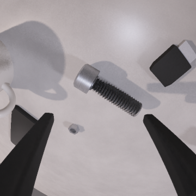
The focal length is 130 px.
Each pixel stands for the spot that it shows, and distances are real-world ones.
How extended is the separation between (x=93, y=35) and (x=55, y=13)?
0.144 ft

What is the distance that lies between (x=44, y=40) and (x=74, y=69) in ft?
0.148

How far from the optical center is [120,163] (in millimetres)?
202

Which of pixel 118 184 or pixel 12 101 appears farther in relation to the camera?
pixel 118 184

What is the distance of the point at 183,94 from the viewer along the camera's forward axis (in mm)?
118

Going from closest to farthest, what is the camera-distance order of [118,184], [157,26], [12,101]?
1. [157,26]
2. [12,101]
3. [118,184]

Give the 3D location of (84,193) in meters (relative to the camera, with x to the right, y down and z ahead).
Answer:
(-0.037, 0.293, 0.341)

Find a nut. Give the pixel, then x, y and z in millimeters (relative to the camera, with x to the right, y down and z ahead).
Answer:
(74, 127), at (-31, 39, 174)

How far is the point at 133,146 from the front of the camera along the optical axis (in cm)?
17.2

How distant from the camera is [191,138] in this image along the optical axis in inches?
5.56

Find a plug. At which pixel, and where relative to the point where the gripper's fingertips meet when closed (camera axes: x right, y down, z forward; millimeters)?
(173, 63), offset (62, -43, 3)

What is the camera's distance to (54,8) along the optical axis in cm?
10.4

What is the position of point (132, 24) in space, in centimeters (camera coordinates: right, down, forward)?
(3.0, -6.1, 9.9)

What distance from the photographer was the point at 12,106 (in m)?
0.142

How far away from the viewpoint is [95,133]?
0.581ft

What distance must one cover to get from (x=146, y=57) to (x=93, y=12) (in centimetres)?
6.0

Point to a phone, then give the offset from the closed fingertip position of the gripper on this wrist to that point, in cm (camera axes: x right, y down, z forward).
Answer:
[20,124], offset (-13.9, 3.3, 11.2)

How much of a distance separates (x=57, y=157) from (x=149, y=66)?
0.238 metres

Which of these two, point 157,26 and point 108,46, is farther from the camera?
point 108,46

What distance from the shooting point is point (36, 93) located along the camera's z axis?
6.59 inches

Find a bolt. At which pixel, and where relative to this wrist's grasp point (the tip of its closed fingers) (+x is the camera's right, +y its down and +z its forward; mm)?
(107, 90), offset (7, -21, 24)
